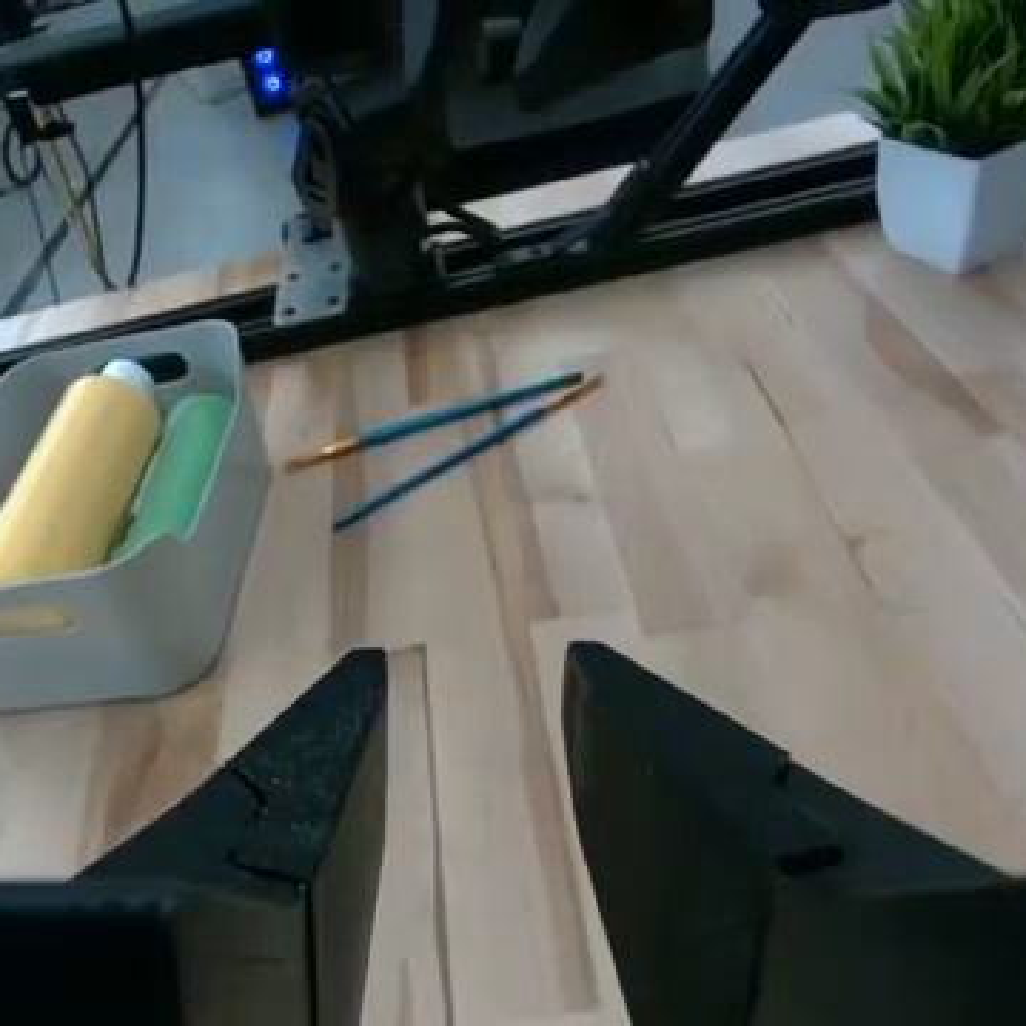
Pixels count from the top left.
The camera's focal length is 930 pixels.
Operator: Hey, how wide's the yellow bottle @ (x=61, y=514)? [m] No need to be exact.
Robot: 0.05 metres
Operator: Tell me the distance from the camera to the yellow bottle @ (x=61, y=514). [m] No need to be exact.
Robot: 0.40 metres
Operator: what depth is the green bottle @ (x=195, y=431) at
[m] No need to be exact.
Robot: 0.46 metres
